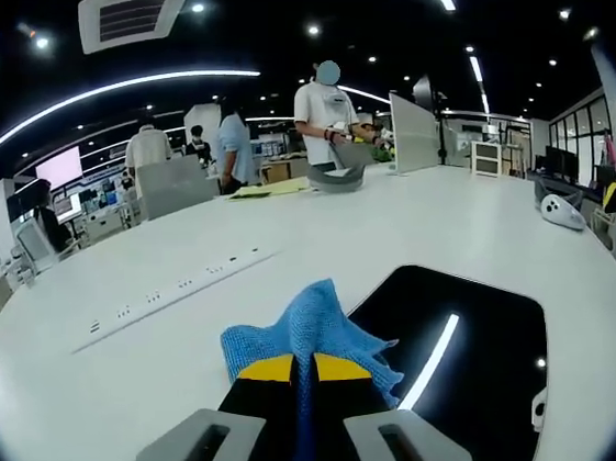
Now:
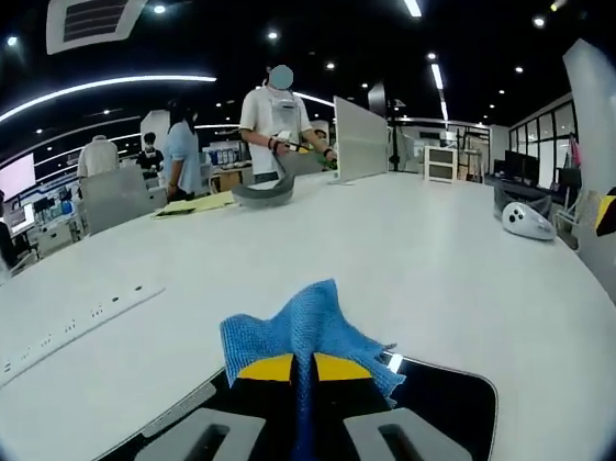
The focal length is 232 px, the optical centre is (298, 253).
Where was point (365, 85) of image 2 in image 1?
[406, 77]
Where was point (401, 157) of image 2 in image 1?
[448, 151]
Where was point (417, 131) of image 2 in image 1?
[460, 124]
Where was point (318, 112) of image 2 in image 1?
[362, 105]
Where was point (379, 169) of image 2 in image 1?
[430, 162]
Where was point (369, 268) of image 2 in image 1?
[444, 237]
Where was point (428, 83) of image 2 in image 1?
[470, 76]
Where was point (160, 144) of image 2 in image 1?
[210, 136]
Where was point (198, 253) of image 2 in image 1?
[297, 225]
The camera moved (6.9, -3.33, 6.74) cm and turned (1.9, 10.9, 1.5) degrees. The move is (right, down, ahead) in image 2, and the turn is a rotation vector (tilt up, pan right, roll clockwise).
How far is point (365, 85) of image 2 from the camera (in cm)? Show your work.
In image 1: (406, 77)
Lens distortion: too large to triangulate
Depth by eye ≈ 429.0 cm
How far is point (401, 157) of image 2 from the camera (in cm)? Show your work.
In image 1: (448, 151)
Lens distortion: too large to triangulate
Depth by eye ≈ 174.1 cm
